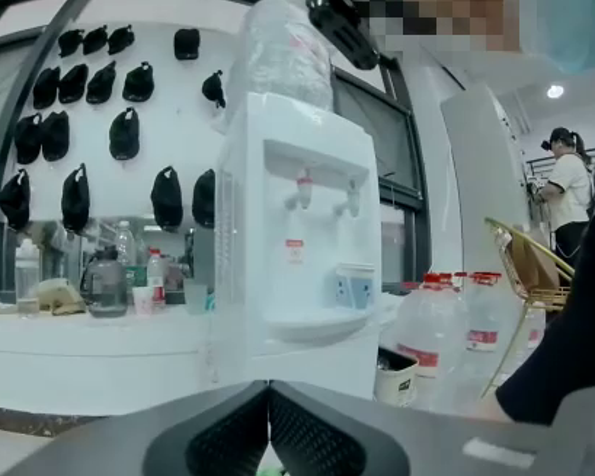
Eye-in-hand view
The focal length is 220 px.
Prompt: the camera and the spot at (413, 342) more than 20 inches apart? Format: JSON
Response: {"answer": true}

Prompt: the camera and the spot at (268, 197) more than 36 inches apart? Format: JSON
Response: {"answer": false}

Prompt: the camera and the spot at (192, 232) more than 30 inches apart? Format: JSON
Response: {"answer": true}

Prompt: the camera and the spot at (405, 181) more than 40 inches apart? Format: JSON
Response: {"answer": true}

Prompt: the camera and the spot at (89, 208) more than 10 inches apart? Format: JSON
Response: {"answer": true}

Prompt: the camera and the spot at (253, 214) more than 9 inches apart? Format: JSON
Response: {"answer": true}

